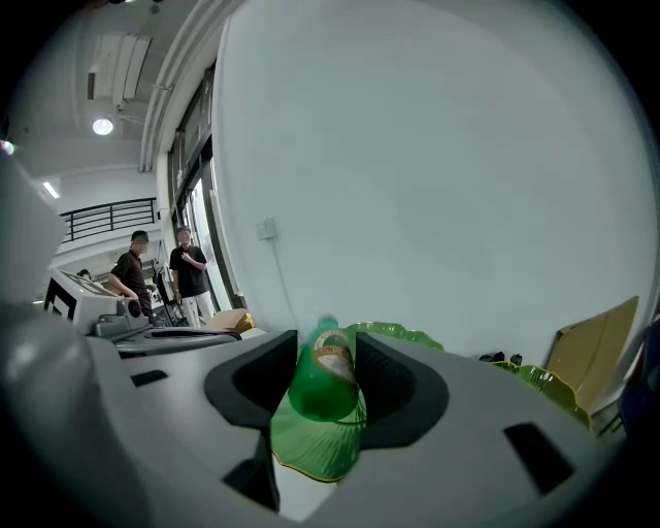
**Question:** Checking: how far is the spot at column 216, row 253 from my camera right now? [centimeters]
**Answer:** 159.4

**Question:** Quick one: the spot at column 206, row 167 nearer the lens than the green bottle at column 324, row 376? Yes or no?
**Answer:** no

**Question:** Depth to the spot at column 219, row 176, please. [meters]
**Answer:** 0.781

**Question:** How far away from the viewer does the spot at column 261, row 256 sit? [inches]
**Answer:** 29.1

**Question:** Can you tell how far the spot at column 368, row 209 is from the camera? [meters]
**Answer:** 0.439

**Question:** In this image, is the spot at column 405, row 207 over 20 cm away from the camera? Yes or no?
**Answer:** yes

